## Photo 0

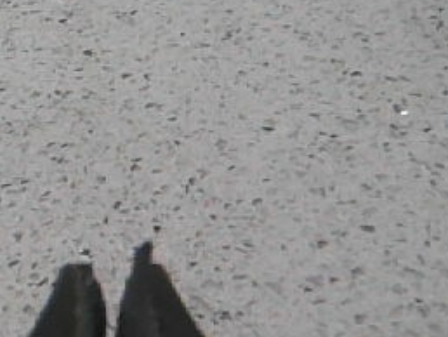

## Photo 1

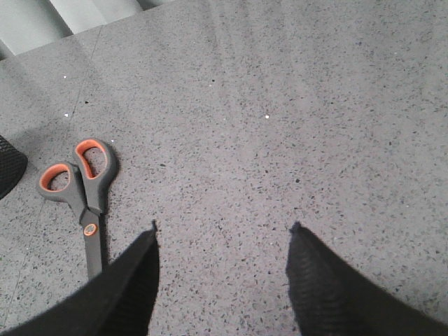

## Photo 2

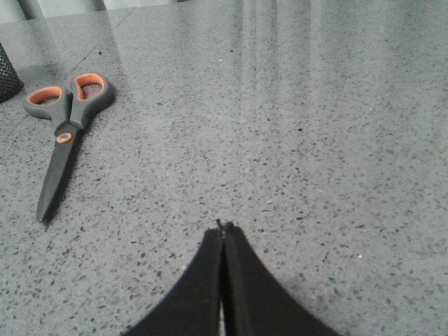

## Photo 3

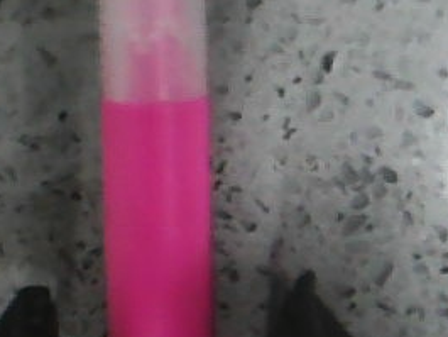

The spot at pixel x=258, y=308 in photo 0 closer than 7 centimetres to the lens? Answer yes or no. no
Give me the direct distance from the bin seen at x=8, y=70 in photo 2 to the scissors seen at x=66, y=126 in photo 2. 14.4 centimetres
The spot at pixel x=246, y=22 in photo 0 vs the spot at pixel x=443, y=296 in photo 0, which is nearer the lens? the spot at pixel x=443, y=296 in photo 0
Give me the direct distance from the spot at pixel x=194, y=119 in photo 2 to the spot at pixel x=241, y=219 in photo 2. 11.6 centimetres
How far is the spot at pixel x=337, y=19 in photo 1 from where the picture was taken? 39.6 centimetres
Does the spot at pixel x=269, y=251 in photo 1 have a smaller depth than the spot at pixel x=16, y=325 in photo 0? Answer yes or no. no
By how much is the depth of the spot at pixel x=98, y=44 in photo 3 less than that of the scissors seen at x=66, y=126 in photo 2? 14.8 centimetres
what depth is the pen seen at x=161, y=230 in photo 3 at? 11.5 centimetres
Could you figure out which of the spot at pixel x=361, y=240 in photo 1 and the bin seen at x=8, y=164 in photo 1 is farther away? the bin seen at x=8, y=164 in photo 1
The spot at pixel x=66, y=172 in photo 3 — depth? 12.9 centimetres
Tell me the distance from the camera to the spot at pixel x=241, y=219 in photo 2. 18.0 centimetres
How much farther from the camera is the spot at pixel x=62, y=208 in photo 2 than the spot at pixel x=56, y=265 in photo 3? 7.5 centimetres
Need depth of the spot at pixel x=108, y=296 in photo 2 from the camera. 15.5 centimetres
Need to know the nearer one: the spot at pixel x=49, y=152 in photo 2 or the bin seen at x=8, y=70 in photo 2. the spot at pixel x=49, y=152 in photo 2
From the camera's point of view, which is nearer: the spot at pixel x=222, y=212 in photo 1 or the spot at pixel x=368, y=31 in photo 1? the spot at pixel x=222, y=212 in photo 1
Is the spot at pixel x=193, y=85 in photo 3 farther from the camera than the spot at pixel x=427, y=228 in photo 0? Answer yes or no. no
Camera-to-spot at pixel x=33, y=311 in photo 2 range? 15.4 centimetres
